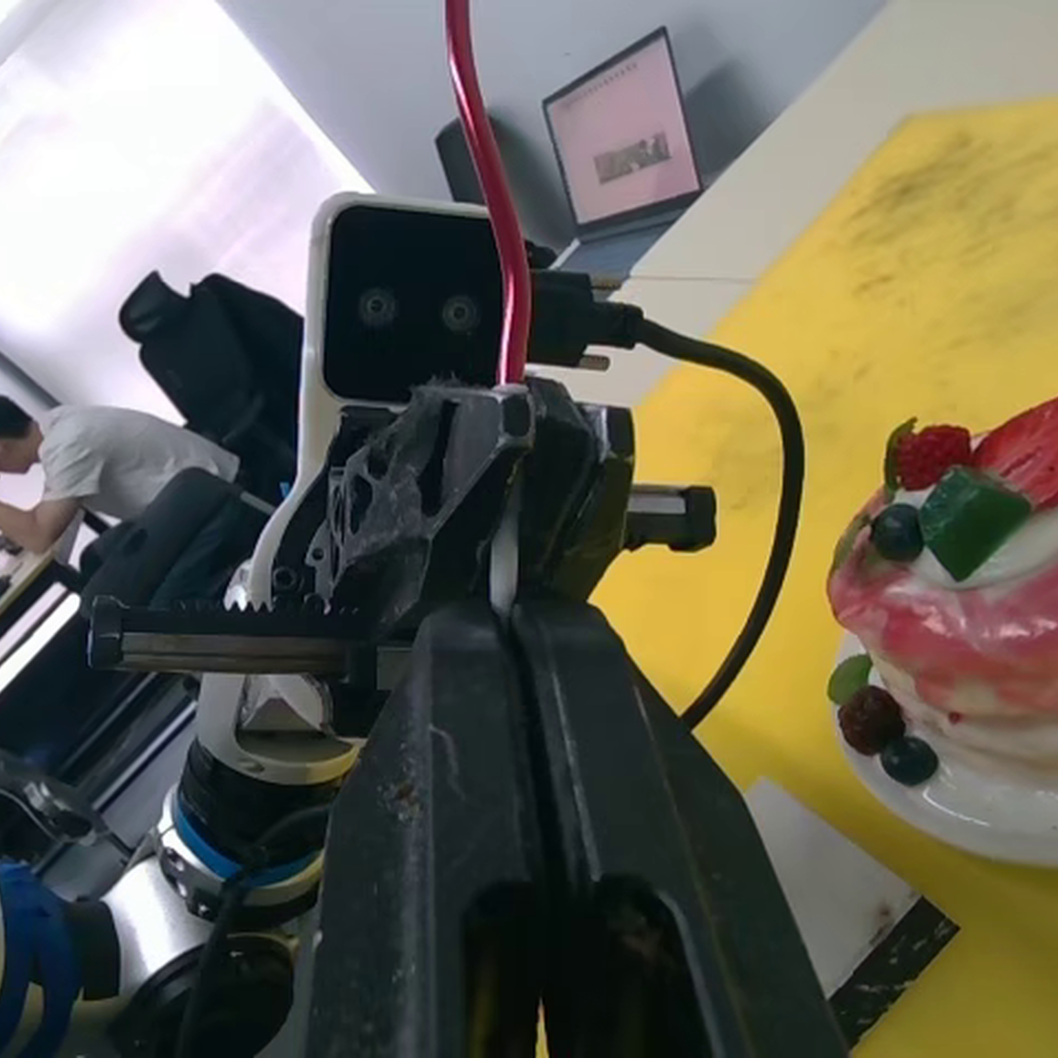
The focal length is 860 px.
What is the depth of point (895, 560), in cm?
21.8
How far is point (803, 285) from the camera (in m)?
0.495
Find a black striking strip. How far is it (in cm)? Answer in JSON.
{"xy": [918, 937], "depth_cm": 22.0}
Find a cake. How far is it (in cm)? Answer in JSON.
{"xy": [981, 583], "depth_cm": 19.8}
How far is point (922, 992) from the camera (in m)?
0.214
